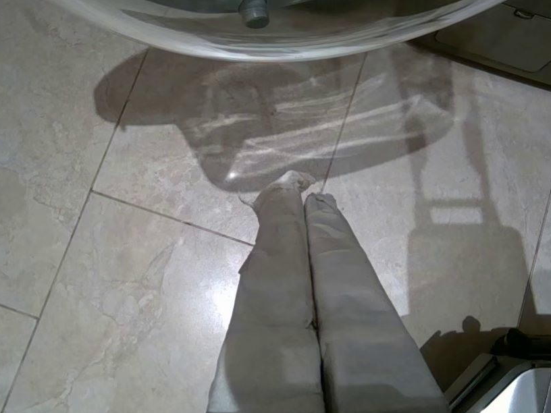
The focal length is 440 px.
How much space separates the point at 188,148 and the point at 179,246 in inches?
5.75

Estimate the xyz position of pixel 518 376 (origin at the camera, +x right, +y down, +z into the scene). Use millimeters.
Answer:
(244, 171, 441)

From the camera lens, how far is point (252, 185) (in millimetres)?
644

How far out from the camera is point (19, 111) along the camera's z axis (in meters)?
0.650

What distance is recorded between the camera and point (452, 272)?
0.625 metres

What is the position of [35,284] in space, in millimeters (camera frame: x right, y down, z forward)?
(-337, 109, 602)

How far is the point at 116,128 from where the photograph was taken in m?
0.653

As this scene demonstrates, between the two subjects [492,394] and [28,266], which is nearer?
[492,394]

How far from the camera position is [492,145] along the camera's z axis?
2.184ft

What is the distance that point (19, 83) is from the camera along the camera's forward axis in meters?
0.658

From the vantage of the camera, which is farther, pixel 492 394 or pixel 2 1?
pixel 2 1

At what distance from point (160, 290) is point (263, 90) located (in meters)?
0.332

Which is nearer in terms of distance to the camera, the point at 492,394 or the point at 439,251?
the point at 492,394

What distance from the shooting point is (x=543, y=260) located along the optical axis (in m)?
0.631

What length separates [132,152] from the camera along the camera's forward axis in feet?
2.121

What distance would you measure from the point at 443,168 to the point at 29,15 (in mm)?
670

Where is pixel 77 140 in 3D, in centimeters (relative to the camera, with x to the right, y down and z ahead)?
(-29.3, -9.8, 64.7)

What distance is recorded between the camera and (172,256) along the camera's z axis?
61.8 centimetres

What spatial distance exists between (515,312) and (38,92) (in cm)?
76.1

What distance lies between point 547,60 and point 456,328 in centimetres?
39.0

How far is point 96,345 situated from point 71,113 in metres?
0.342
